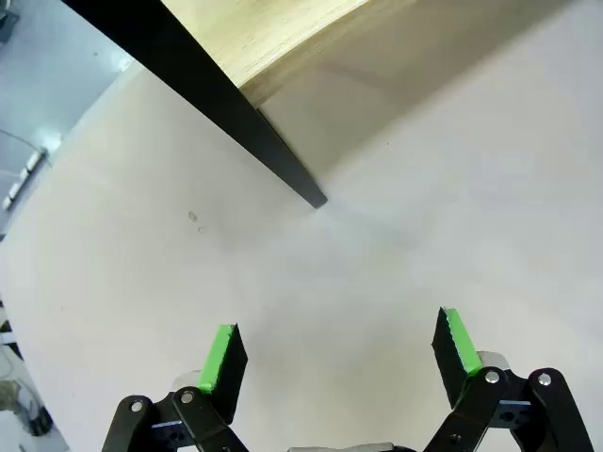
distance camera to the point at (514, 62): 232 millimetres
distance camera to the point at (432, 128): 240 millimetres
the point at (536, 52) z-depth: 229 millimetres
